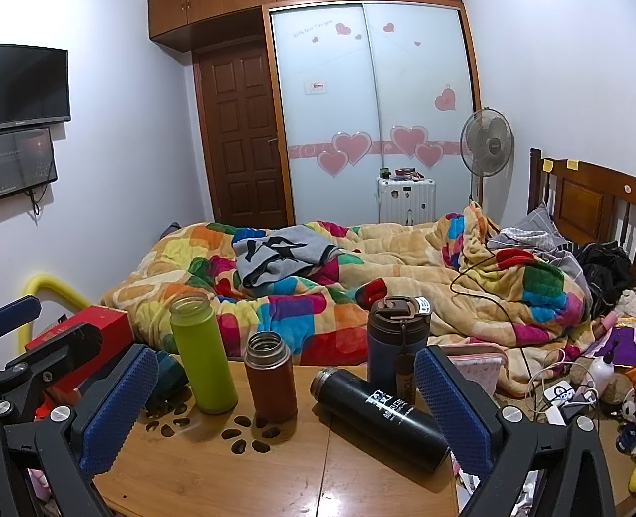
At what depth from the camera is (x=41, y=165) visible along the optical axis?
3.083ft

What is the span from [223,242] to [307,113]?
4.446 feet

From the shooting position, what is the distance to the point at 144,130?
1.90 metres

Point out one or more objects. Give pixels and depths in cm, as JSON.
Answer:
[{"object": "black bottle", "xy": [382, 417], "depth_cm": 31.8}, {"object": "dark blue tumbler", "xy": [397, 344], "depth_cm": 34.6}]

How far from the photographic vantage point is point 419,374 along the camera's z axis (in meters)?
0.11

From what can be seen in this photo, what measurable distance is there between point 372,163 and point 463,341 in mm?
1777

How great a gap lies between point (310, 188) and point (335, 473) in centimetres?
214.9

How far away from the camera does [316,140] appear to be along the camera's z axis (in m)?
2.16

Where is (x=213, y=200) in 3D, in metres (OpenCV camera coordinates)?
(-1.054, -0.595, 2.965)

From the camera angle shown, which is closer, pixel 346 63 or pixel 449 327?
pixel 449 327

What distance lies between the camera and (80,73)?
3.744ft

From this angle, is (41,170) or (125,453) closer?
(125,453)

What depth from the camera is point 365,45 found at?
1.83 meters

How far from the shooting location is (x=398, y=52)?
1.83 meters

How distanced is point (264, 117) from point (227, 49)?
2.684 feet

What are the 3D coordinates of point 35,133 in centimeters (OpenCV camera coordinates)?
(-127.3, -59.6, 86.7)

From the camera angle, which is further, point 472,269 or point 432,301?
point 472,269

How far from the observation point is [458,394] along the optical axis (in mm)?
86
